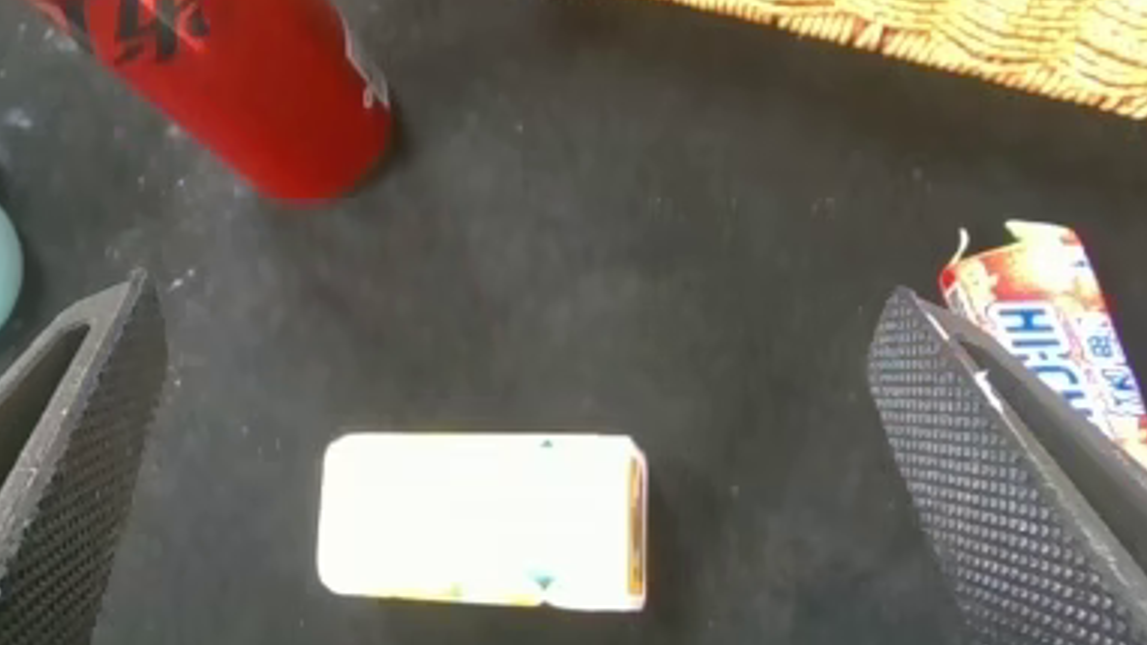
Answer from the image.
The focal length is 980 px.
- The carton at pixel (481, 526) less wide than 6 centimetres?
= Yep.
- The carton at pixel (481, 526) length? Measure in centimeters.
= 8.3
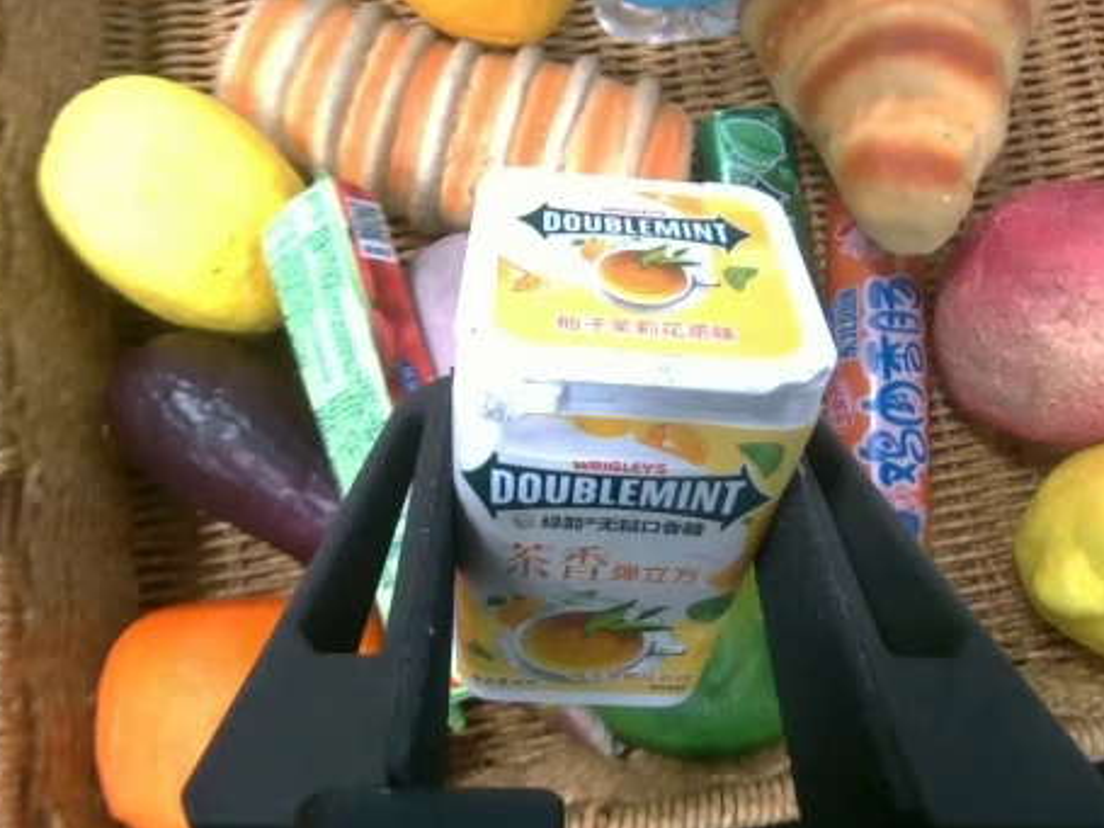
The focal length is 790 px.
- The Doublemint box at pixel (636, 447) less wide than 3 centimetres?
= Nope.
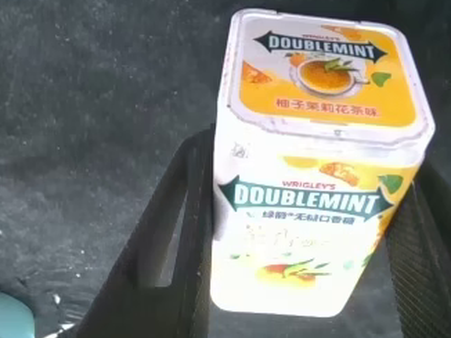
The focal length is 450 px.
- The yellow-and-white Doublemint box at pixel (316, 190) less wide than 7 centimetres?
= Yep.
